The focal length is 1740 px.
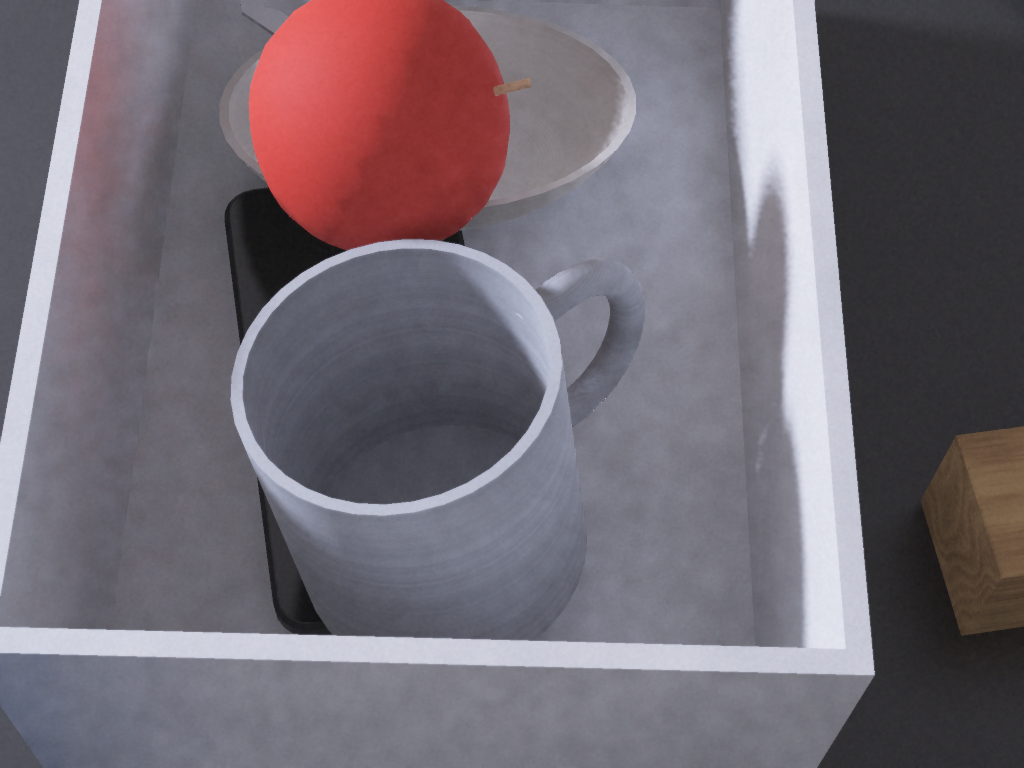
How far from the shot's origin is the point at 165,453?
0.536 metres

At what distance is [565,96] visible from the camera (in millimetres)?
589

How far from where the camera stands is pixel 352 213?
0.454 meters

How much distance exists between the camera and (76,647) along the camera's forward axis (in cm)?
38.2

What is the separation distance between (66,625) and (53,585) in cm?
1.9

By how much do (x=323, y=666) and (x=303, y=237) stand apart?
21.3cm

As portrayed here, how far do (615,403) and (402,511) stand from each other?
5.99 inches

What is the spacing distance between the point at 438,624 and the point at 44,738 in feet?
0.339

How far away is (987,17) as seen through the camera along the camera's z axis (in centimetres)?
63.6

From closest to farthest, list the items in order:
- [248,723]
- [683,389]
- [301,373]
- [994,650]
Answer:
[248,723]
[301,373]
[994,650]
[683,389]

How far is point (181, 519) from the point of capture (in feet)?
1.725

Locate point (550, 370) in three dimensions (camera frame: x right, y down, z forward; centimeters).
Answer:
(0.9, -0.3, 43.0)

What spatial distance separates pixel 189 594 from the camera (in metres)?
0.514

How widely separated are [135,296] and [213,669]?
0.174m

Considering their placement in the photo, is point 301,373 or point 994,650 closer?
point 301,373

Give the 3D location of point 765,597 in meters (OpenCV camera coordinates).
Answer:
(0.072, 0.061, 0.496)

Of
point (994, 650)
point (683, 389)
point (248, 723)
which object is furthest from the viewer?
point (683, 389)

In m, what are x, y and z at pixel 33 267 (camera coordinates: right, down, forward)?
(-0.118, -0.029, 0.430)

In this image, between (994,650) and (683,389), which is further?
(683,389)

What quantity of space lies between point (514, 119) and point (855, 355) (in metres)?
0.140

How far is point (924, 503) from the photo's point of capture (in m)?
0.536

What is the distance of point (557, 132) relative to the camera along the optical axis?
58.2 cm

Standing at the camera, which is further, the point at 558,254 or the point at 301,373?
the point at 558,254
